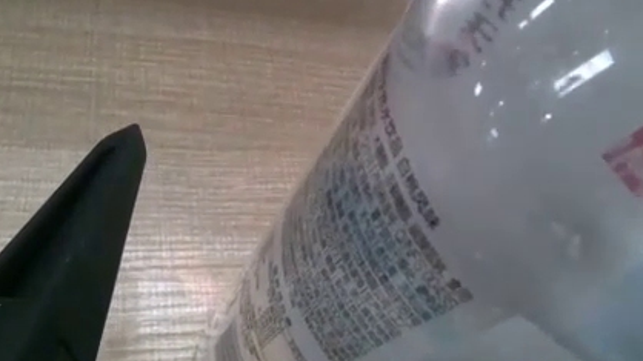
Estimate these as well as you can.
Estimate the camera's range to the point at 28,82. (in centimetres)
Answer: 17.8 centimetres
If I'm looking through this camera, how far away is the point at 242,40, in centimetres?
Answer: 22.3 centimetres
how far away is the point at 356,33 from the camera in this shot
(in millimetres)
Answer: 252 millimetres
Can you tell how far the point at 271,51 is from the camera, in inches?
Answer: 8.9 inches
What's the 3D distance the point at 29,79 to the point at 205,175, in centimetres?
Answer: 7.4 centimetres
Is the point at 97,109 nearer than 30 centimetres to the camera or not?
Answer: yes
